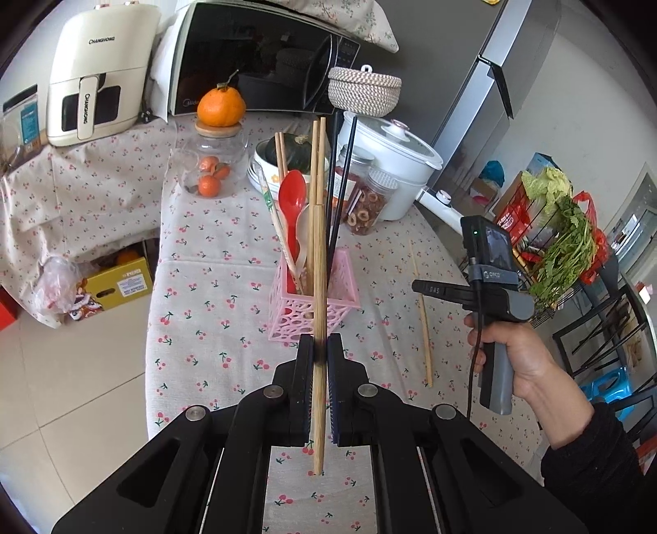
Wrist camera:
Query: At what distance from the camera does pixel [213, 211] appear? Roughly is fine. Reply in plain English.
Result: From where the picture was taken, pixel [213, 211] is about 15in away.
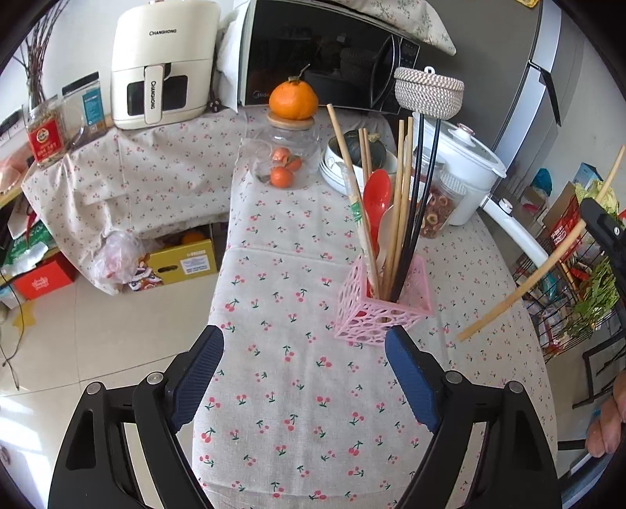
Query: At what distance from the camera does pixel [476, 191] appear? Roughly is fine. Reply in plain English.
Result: From where the picture was taken, pixel [476, 191] is about 15in away.
